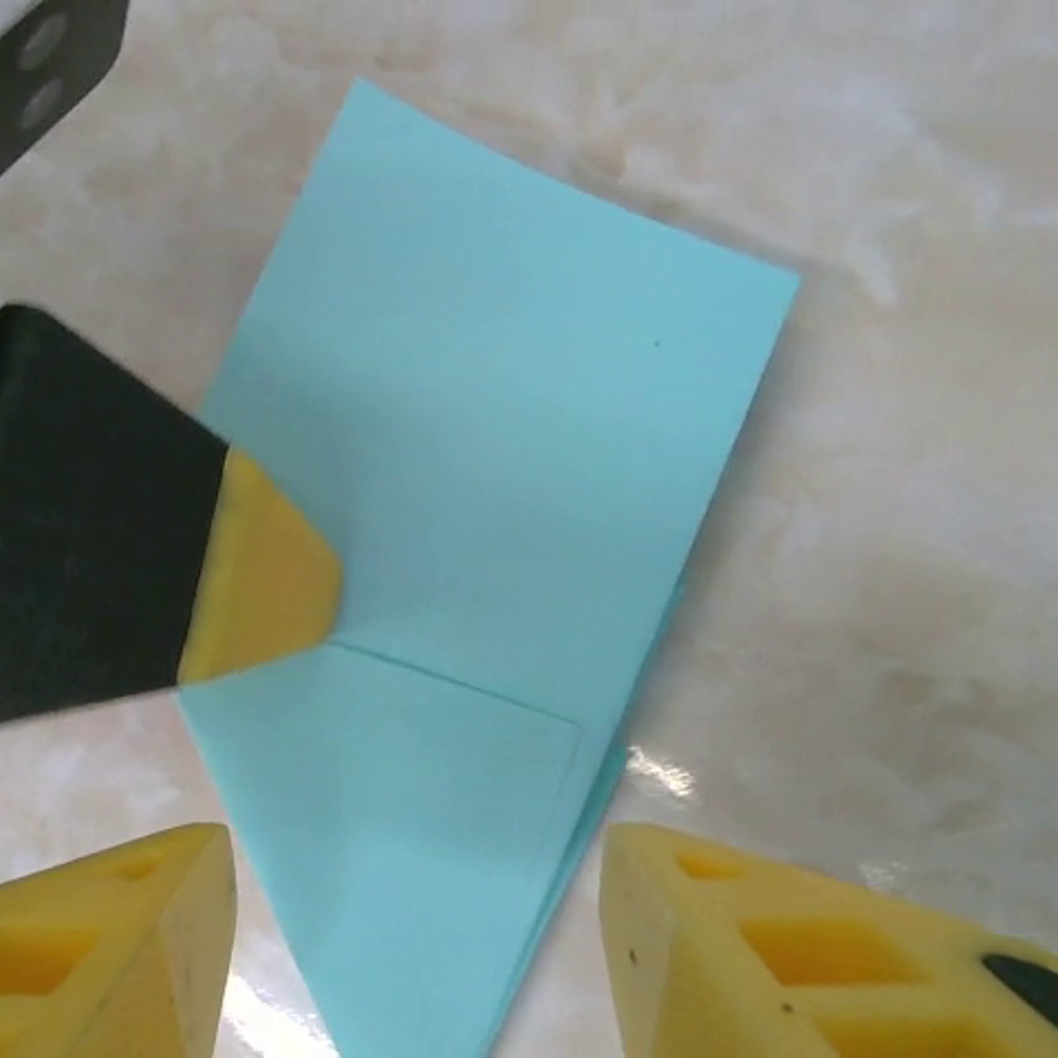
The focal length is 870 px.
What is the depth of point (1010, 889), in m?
0.15
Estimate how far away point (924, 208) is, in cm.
18.2
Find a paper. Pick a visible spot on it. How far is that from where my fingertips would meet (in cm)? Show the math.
Where the fingertips would meet: pixel (421, 865), depth ≈ 9.3 cm
Paper: pixel (494, 373), depth ≈ 19.4 cm
Forward = object depth − fingertip depth = 19.4 − 9.3 = 10.1 cm
Right of the fingertips ≈ 1.7 cm
Down from the fingertips ≈ -7.2 cm
Total distance = √(forward² + right² + down²) = √(10.1² + 1.7² + (-7.2)²) = 12.5 cm
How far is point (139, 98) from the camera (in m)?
0.27
